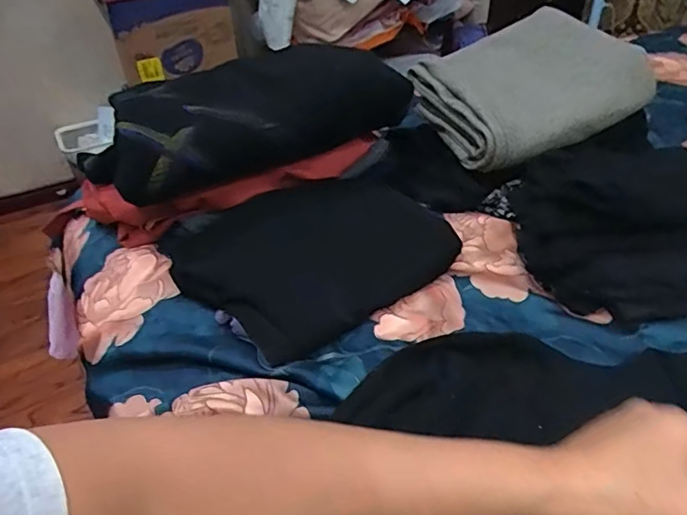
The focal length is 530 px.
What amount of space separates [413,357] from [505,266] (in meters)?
0.223

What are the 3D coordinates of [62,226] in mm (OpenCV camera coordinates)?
(-439, -49, 831)

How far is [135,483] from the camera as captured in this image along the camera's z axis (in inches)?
9.83

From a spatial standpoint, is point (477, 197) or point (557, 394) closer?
point (557, 394)

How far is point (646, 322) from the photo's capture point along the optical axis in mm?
582

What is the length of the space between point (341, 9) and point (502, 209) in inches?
39.99

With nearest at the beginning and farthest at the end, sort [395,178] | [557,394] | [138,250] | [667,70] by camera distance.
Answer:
[557,394] → [138,250] → [395,178] → [667,70]

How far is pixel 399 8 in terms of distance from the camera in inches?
65.90

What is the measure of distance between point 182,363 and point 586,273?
0.447m

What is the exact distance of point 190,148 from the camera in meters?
0.627

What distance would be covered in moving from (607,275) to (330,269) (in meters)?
0.313

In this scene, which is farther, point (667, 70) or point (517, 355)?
point (667, 70)

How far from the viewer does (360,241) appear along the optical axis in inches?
26.71

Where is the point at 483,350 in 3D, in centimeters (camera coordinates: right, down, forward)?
(14.0, 9.3, 53.1)

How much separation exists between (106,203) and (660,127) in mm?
899

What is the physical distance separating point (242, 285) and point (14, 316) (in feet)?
3.559

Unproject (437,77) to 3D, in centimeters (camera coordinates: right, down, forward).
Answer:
(13.9, -26.7, 78.7)

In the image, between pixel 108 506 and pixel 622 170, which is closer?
pixel 108 506

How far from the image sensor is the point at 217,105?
657 mm

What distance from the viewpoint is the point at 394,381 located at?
50.9 centimetres

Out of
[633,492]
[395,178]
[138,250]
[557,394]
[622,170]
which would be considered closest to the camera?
[633,492]

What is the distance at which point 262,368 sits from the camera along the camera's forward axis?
1.779 feet

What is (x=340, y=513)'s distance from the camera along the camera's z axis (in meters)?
0.270
